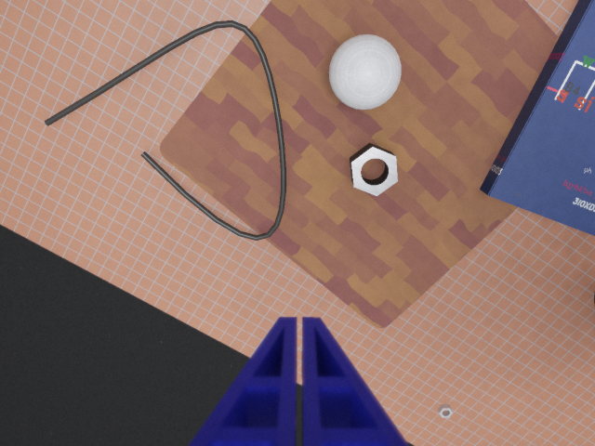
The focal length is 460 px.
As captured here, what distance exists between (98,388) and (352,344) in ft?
3.390

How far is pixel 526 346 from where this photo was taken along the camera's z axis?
1.595 ft

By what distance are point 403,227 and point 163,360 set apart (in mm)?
981

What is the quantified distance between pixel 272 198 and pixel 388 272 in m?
0.136

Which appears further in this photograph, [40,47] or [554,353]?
[554,353]

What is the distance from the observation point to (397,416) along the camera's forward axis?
1.703ft

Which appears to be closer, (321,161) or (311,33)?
(311,33)

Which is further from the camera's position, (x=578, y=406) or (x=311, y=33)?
(x=578, y=406)

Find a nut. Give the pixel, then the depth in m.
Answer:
(383, 178), 0.412 m

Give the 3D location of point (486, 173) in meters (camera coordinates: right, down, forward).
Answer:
(0.173, -0.045, 0.423)

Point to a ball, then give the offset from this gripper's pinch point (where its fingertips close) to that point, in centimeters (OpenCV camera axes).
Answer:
(364, 72), offset (4.9, -13.2, 25.6)

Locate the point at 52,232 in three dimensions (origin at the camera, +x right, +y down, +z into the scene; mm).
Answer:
(-237, 9, 449)

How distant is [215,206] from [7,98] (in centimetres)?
20.2

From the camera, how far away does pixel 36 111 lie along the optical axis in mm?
410

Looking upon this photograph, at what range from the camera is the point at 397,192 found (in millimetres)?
430

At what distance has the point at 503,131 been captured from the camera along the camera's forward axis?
0.410m

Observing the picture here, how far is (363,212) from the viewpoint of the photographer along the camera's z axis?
17.20 inches

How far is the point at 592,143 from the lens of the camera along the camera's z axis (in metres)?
0.392

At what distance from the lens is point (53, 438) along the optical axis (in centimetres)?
132.3
